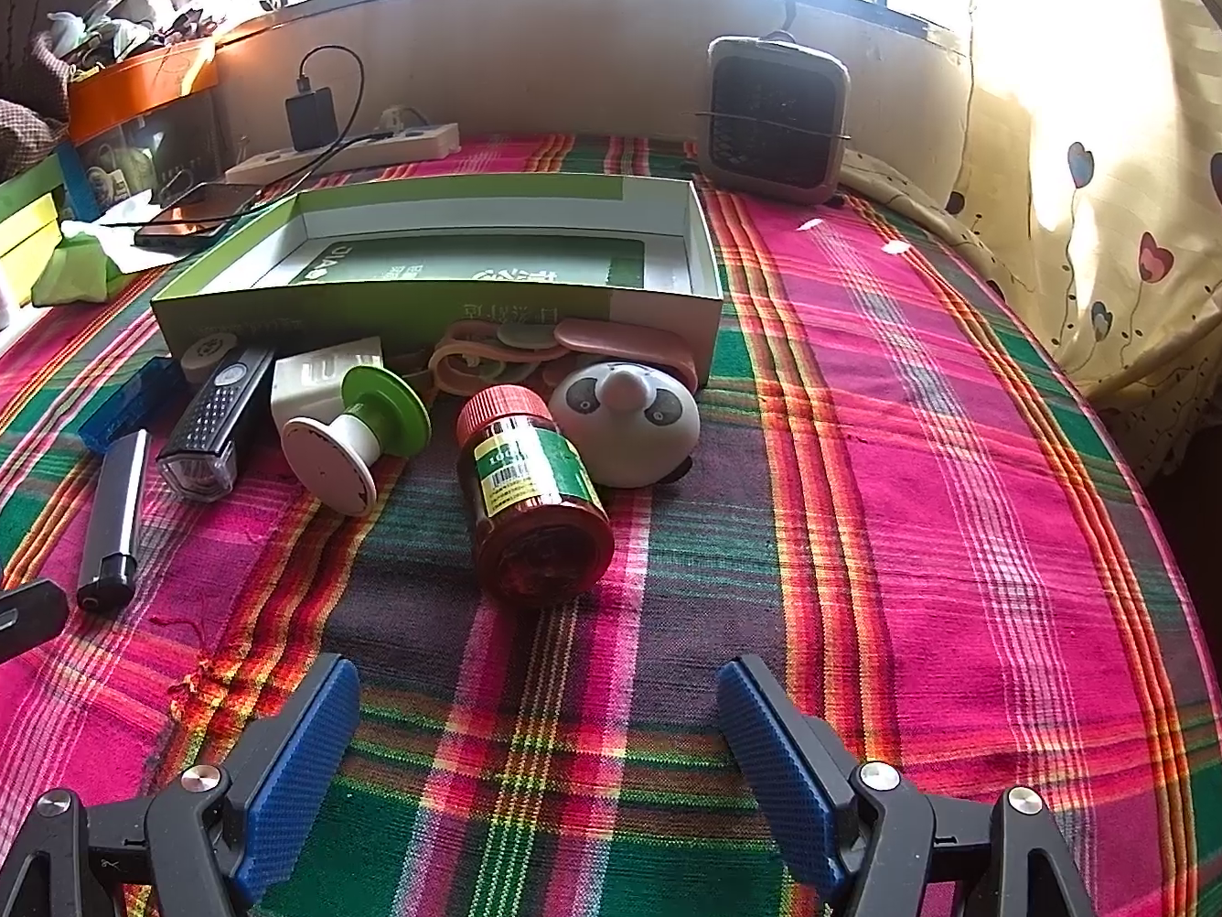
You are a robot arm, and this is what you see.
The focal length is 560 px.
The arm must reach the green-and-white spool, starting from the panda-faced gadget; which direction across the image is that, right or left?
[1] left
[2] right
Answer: 1
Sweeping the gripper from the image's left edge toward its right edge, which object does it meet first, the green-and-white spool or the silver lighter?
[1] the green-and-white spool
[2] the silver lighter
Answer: 2
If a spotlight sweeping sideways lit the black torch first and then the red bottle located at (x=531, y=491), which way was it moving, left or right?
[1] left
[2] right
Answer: 2
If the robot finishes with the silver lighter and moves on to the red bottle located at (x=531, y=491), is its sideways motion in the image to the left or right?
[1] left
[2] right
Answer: 2
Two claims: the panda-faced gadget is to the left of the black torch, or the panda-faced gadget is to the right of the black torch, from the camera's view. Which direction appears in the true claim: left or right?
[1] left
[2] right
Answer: 2
